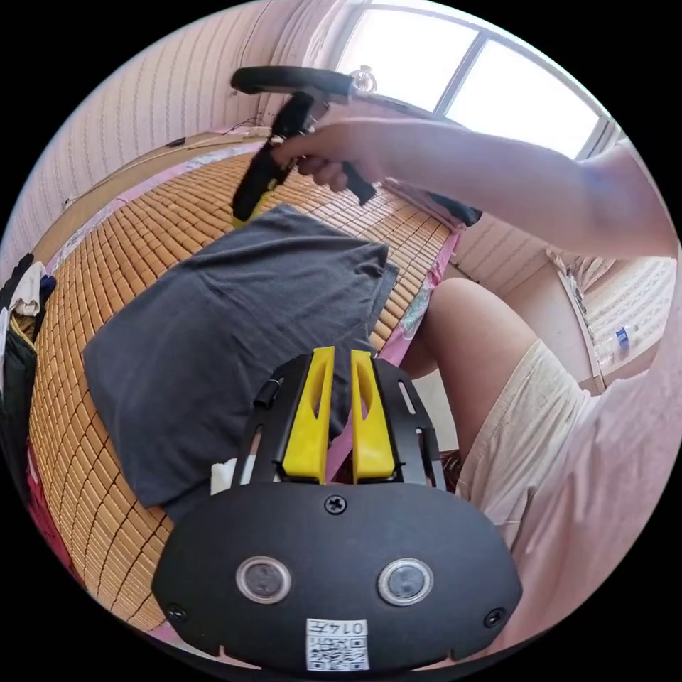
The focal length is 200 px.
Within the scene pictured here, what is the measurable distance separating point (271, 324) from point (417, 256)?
0.322 m

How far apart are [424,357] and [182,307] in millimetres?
447

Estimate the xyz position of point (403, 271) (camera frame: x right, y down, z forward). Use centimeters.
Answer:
(10.8, -13.9, 33.6)

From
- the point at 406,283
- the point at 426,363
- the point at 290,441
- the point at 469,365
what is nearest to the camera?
the point at 290,441

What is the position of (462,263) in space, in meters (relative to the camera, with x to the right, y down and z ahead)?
(0.919, -0.657, 1.306)

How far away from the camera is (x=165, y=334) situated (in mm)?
186

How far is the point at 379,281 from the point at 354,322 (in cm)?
9.5

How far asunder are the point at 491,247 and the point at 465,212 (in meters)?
0.904

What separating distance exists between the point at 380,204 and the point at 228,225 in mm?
371

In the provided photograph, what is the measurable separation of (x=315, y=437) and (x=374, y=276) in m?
0.282

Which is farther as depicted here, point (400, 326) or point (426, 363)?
point (426, 363)

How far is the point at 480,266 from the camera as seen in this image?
46.93 inches

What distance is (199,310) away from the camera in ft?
0.688

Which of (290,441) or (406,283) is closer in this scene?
(290,441)

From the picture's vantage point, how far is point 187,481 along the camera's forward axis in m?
0.136

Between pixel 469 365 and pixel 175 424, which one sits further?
pixel 469 365

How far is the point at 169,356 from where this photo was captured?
0.178 metres

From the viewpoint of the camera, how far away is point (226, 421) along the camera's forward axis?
173 millimetres

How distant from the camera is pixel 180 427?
0.156 metres

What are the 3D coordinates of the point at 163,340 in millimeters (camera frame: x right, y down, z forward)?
(-215, -10, 182)

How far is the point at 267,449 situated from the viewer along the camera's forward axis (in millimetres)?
64

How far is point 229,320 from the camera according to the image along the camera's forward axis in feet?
0.705

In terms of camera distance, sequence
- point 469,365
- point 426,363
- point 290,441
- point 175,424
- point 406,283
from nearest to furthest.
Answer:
point 290,441, point 175,424, point 469,365, point 406,283, point 426,363
